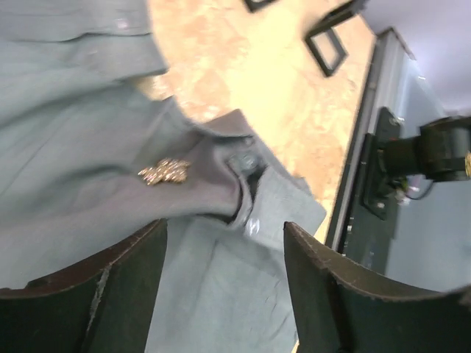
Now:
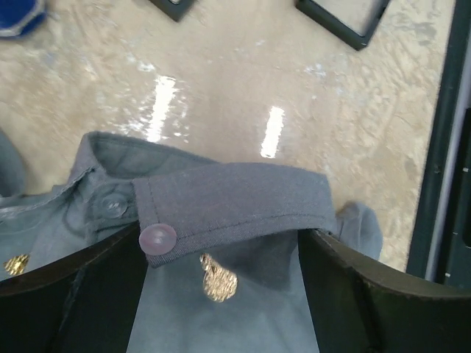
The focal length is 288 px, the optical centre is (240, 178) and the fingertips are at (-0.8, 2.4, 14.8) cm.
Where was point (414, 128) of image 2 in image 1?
[344, 129]
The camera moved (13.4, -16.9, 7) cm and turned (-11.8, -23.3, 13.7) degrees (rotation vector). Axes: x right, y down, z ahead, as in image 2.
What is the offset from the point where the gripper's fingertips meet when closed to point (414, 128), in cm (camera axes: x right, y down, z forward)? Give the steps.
Match in image 1: (344, 129)
Lens distortion: small
With the camera's turn undone = (344, 129) rotated by (11.8, 23.3, -13.7) degrees = (495, -11)
Parallax in y = -11 − 128 = -139 px
Pixels from centre = -11 − 178 = -189 px
Depth = (focal length × move down − pixels from centre × move ahead) ÷ parallax = (288 × (-16.9) − (-189) × 7) ÷ (-139) = (-4867.2 − (-1323)) ÷ (-139) = -3544.2 ÷ (-139) = 25.5 cm
Right of the camera ≈ 15.6 cm
Down from the camera ≈ -4.5 cm
Offset = (right, down, depth) − fingertips = (15.6, -4.5, 25.5) − (-0.8, 2.4, 14.8) = (16.4, -6.9, 10.7) cm
If I closed now, would that point be between the fingertips? no
